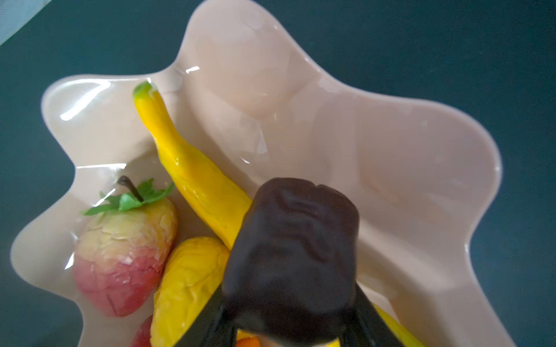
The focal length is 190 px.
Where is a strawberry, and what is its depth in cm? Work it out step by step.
Pixel: (120, 255)
Endpoints: (80, 236), (164, 266)
Span in pixels = sqrt((164 - 80)**2 + (266 - 236)**2) = 89 px
True span ~ 4.8 cm
Depth = focal length * true span / span in pixels = 190 * 4.8 / 89 = 10.2 cm
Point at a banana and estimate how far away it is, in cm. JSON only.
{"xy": [186, 168], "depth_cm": 10.8}
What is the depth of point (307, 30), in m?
0.124
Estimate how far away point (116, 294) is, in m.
0.106
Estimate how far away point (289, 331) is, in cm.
6.2
